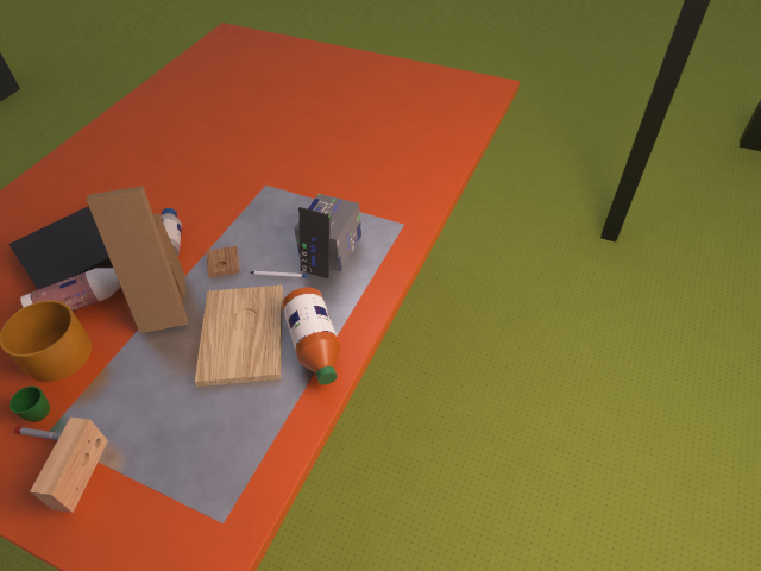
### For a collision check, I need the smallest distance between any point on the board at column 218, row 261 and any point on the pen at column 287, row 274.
~0.7 inches

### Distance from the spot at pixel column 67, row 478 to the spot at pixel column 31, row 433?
~5.6 inches

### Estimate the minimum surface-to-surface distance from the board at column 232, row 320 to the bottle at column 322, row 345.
~0.4 inches

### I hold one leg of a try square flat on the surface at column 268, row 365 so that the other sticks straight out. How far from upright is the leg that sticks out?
~0°

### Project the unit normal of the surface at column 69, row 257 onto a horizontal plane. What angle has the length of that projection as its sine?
~0°

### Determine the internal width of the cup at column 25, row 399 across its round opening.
~1.6 inches

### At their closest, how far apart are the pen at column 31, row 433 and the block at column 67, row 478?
~0.3 inches

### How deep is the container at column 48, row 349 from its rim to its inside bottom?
~2.9 inches

